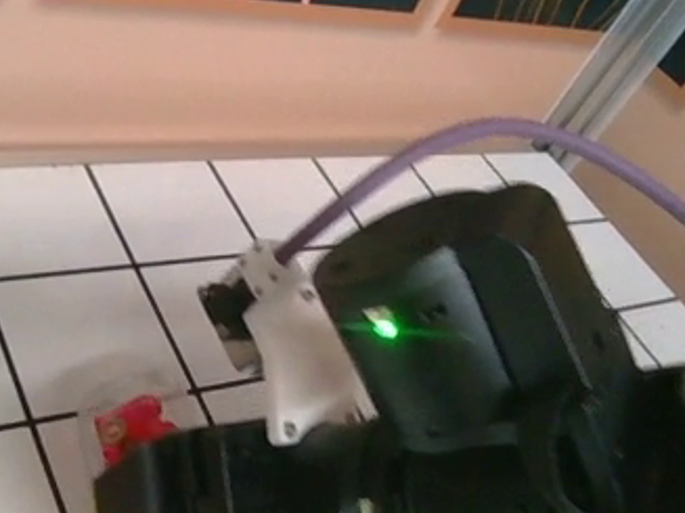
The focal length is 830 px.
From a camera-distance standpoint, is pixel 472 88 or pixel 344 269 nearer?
pixel 344 269

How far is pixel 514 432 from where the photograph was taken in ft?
0.760

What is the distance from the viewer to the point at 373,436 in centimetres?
28.1

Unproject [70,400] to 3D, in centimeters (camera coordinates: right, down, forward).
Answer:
(-14.7, 7.8, 43.0)

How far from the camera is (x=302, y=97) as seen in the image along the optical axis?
700 millimetres

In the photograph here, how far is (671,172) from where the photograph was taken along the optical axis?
0.854 m

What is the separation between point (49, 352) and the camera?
1.463ft

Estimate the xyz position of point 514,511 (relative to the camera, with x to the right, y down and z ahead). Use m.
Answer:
(0.049, 0.073, 0.241)

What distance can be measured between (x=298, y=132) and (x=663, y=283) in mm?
356

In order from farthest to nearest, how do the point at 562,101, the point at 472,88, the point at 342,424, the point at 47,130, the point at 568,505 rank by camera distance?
1. the point at 562,101
2. the point at 472,88
3. the point at 47,130
4. the point at 342,424
5. the point at 568,505

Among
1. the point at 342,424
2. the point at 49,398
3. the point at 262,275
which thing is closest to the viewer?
the point at 342,424

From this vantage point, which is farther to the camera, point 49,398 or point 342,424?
point 49,398

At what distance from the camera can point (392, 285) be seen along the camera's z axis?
0.727 feet

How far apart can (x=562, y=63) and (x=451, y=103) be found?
126mm

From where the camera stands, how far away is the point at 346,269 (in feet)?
0.776

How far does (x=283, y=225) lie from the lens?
618 mm

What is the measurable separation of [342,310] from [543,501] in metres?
0.077

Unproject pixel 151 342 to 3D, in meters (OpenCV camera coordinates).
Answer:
(-0.114, 0.051, 0.484)

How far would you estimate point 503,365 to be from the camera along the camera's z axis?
22.7cm

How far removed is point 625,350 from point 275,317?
0.123 meters

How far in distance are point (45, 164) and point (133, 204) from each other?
0.225 feet

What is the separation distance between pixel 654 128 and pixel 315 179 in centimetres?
37.7

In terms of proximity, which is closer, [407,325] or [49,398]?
[407,325]
